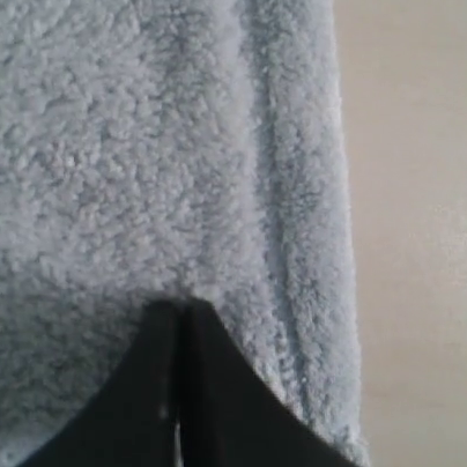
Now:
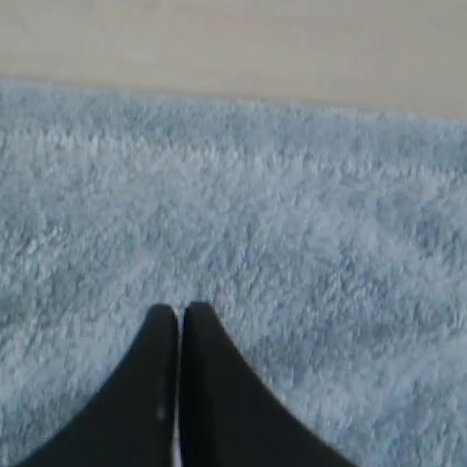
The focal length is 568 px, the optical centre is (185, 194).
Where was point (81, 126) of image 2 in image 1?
out of view
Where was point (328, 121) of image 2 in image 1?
out of view
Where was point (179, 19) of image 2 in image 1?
out of view
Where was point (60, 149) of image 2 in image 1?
out of view
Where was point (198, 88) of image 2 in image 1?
out of view
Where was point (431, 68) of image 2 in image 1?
out of view
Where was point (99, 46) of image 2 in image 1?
out of view
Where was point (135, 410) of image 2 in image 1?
on the gripper
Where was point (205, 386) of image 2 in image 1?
on the gripper
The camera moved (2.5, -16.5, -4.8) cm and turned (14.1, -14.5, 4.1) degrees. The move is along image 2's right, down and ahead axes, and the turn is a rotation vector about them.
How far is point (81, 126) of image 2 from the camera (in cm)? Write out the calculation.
Same point in image 1: out of view, so can't triangulate
Estimated depth ≈ 19.9 cm
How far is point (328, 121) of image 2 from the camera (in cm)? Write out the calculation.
Same point in image 1: out of view, so can't triangulate
Estimated depth ≈ 20.3 cm
